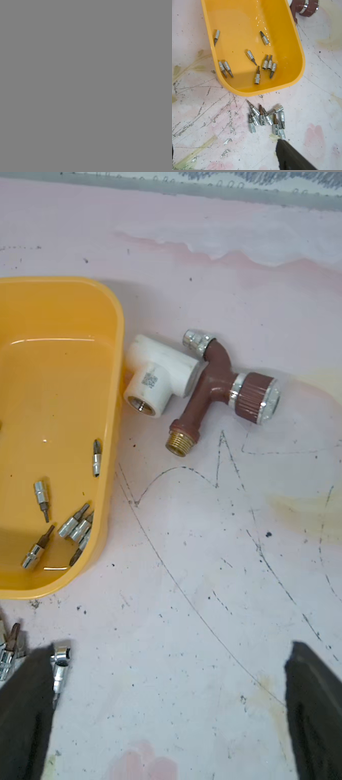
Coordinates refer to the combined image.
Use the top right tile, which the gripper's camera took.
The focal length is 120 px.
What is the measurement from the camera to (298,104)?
30.7 centimetres

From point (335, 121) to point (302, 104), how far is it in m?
0.093

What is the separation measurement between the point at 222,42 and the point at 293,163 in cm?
22.5

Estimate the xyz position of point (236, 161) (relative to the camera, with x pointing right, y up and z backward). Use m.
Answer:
(-0.040, -0.133, -0.226)

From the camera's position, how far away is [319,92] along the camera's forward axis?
0.339 meters

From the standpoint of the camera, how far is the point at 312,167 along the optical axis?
8.0 centimetres

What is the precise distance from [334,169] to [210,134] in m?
0.280

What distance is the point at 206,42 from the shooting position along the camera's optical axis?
0.754ft

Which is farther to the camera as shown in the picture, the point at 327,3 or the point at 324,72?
the point at 327,3

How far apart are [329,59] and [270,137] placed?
0.249m

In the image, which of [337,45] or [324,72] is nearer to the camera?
[324,72]

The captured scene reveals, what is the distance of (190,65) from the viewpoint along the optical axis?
21.0cm

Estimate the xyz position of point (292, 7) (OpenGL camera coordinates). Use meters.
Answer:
(0.081, 0.177, -0.317)

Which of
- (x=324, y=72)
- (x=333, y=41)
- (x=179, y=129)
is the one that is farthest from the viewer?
(x=333, y=41)

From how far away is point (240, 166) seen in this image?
229mm

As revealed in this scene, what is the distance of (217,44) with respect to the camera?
0.778 ft

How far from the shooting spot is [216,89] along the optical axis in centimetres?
22.7

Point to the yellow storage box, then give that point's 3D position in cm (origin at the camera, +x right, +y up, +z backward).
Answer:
[240, 13], at (-3.9, 15.5, -27.1)
